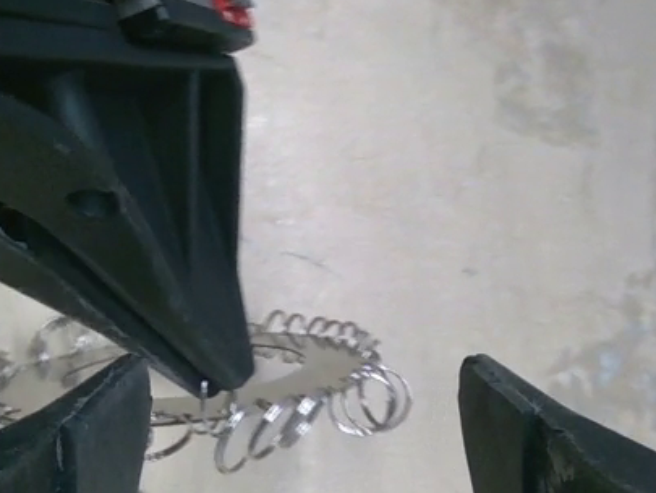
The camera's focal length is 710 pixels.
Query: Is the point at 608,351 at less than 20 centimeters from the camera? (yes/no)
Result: no
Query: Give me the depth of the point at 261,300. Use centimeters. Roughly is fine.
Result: 34
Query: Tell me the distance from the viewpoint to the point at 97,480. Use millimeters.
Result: 108
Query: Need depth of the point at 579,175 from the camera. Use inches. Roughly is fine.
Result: 18
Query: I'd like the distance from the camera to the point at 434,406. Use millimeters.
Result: 365
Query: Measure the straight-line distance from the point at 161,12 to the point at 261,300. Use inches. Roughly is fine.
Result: 9
